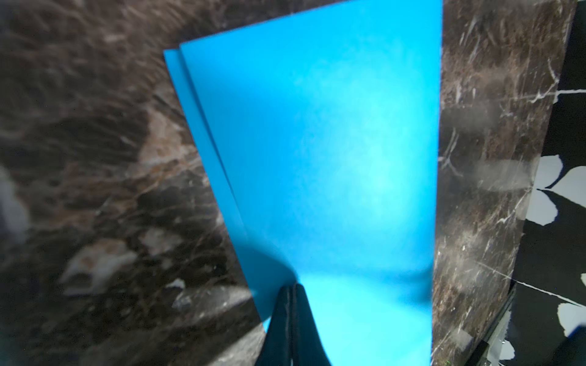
Tell which is farther away: the spot at pixel (x=471, y=259) or the spot at pixel (x=84, y=346).
The spot at pixel (x=471, y=259)
Which is nearer in depth, the spot at pixel (x=123, y=353) or the spot at pixel (x=486, y=257)?
The spot at pixel (x=123, y=353)
If I'm looking through this camera, how far away is the spot at pixel (x=302, y=195)? [mm]
86 mm
how far between the spot at pixel (x=486, y=257) and the spot at pixel (x=505, y=281)
[mm]
211 mm
what depth is the spot at pixel (x=209, y=129) at
[mm]
67 mm
